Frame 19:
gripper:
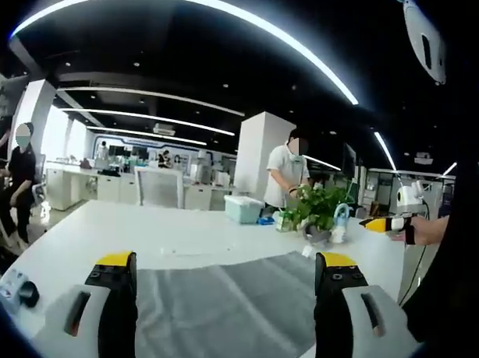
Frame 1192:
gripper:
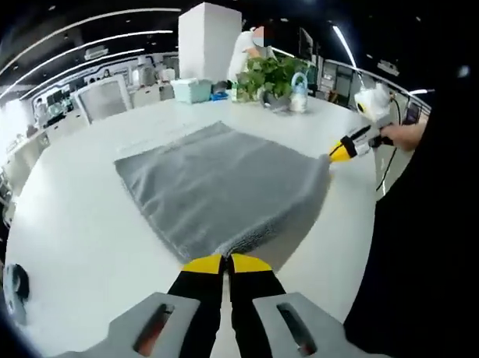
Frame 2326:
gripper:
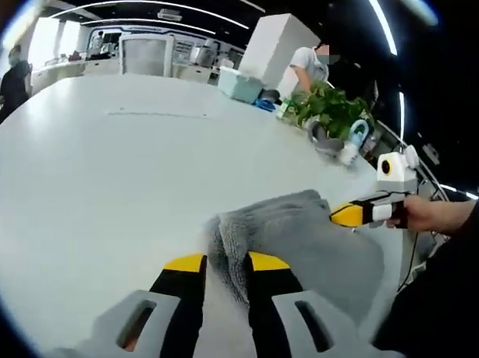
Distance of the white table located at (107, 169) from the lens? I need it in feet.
About 0.5 feet
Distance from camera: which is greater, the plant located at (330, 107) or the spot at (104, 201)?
The plant located at (330, 107)
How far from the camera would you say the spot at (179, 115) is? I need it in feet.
About 1.1 feet
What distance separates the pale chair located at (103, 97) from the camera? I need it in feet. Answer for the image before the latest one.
About 2.4 feet
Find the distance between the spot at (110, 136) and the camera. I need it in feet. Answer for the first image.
About 15.3 feet
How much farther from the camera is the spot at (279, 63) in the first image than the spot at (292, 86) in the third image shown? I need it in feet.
2.9 feet
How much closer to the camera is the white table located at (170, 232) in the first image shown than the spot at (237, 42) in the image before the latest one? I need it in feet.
2.2 feet
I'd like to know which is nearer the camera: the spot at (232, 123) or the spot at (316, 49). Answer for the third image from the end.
The spot at (316, 49)
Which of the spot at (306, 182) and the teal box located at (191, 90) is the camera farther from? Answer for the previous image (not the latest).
The teal box located at (191, 90)
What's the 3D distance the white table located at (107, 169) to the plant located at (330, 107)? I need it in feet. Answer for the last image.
About 2.3 feet
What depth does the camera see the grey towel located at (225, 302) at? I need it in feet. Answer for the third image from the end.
About 0.9 feet
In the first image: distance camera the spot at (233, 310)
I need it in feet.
About 0.8 feet
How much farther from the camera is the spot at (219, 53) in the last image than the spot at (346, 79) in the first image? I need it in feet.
10.9 feet
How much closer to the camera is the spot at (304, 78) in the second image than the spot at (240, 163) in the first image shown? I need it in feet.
11.5 feet
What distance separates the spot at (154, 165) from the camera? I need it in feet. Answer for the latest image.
About 0.6 feet
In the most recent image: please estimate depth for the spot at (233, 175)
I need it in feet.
About 0.8 feet
